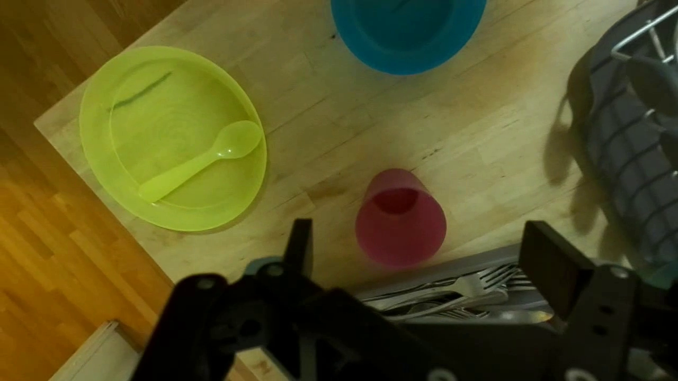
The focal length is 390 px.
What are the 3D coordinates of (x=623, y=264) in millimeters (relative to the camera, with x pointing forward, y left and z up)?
(416, -301, -78)

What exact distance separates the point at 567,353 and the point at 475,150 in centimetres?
33.0

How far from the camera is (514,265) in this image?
389 millimetres

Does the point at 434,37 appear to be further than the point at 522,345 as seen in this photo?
Yes

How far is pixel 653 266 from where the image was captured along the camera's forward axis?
0.40 meters

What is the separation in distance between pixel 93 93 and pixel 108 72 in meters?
0.03

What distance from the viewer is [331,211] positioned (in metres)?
0.42

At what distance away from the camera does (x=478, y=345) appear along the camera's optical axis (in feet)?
0.29

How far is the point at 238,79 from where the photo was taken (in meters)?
0.37

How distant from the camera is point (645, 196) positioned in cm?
36.0

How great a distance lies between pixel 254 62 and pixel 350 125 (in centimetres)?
10.9

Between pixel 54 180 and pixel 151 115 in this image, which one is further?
pixel 54 180

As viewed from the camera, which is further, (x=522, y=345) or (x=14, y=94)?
(x=14, y=94)

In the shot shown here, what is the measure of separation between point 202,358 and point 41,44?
5.382 ft

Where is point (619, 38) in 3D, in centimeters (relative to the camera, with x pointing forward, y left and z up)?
(29.7, -21.2, 11.8)

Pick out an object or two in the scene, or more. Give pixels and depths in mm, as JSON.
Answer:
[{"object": "table", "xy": [503, 132], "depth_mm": 376}, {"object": "pink cup", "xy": [400, 232], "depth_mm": 375}]

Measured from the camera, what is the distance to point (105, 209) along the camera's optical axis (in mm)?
1532

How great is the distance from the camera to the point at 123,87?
1.250ft
